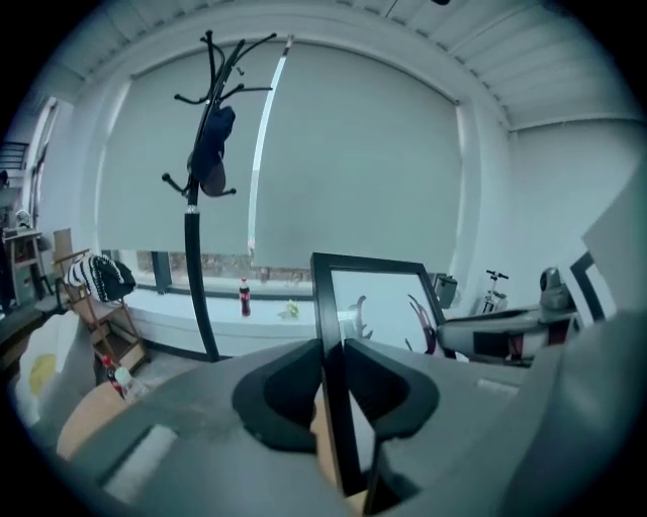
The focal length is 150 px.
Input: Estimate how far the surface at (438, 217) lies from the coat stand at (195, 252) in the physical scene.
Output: 156.2 centimeters
